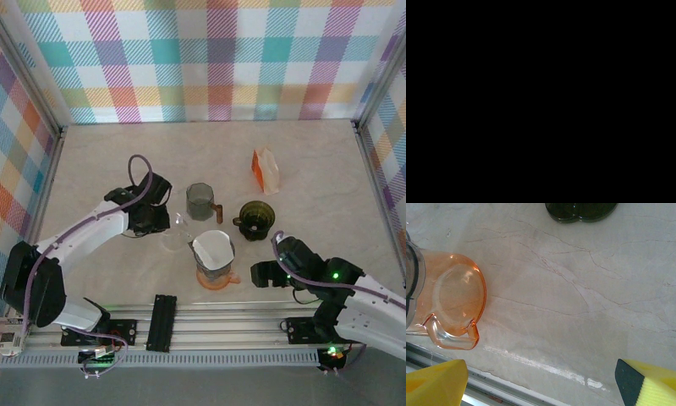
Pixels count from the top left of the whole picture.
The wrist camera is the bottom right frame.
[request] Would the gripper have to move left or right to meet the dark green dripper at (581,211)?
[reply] right
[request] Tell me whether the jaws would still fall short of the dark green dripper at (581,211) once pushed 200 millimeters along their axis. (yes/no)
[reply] no
